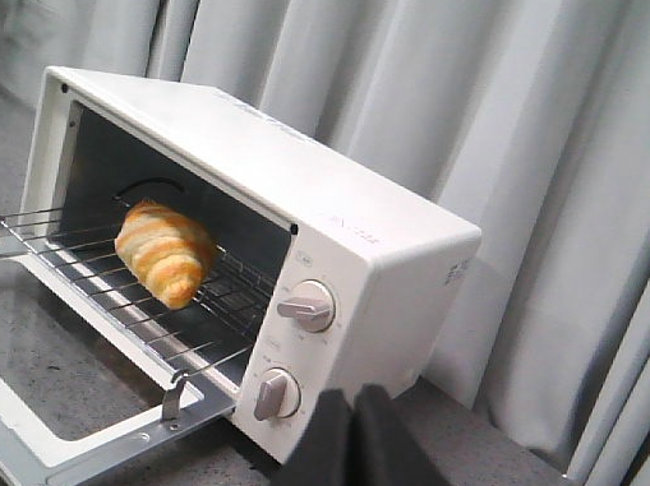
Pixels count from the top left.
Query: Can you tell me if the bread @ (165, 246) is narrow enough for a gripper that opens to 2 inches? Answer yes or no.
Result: No.
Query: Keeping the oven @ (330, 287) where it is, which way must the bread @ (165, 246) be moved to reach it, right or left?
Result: right
